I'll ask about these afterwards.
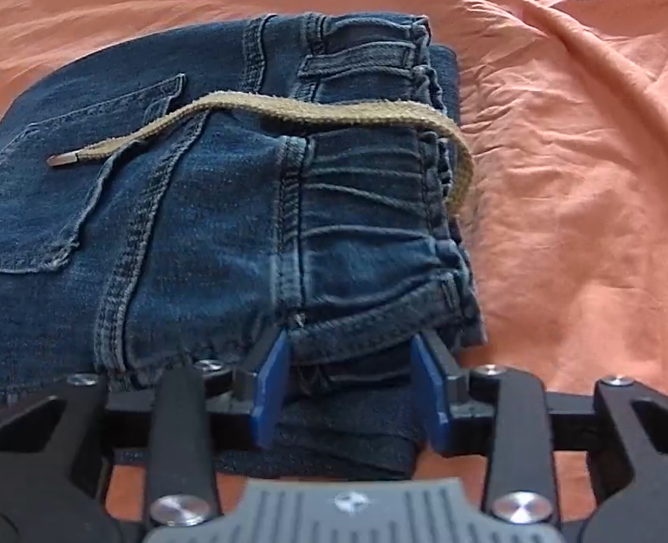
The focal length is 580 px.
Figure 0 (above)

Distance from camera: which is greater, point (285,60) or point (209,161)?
point (285,60)

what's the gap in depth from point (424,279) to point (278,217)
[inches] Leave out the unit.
1.1

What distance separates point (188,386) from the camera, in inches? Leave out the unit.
3.6

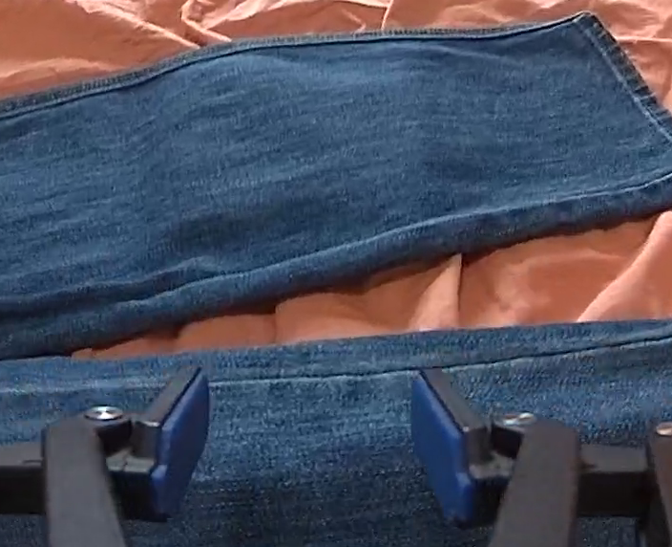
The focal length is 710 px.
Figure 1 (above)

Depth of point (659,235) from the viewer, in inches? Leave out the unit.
11.5

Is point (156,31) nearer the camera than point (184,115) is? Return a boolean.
False

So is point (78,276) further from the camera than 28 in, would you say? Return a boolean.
False

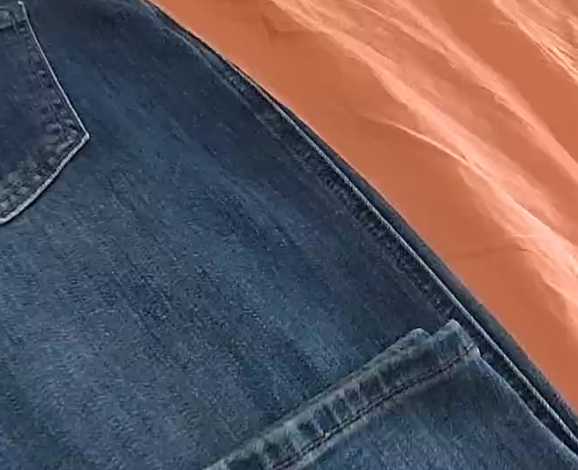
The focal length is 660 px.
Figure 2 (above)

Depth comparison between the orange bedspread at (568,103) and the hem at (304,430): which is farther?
orange bedspread

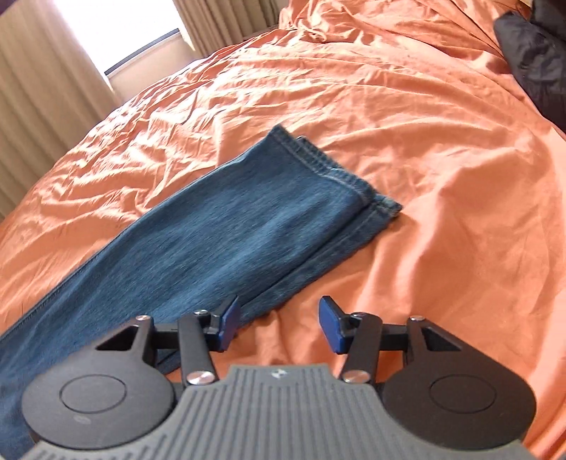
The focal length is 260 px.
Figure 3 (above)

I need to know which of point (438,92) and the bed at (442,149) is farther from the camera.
point (438,92)

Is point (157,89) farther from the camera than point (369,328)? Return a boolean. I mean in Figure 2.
True

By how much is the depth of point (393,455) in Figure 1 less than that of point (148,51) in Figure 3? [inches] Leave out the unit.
40.2

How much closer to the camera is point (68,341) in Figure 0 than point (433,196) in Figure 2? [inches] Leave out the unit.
5.7

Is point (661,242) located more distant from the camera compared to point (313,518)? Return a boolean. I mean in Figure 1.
True

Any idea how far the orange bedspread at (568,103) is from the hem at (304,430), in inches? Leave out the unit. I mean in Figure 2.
13.0

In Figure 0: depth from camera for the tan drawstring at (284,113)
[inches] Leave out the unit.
9.0

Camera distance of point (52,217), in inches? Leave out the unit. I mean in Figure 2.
10.7

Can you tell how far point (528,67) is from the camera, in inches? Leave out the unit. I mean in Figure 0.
10.9

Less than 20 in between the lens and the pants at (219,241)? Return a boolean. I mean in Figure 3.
True

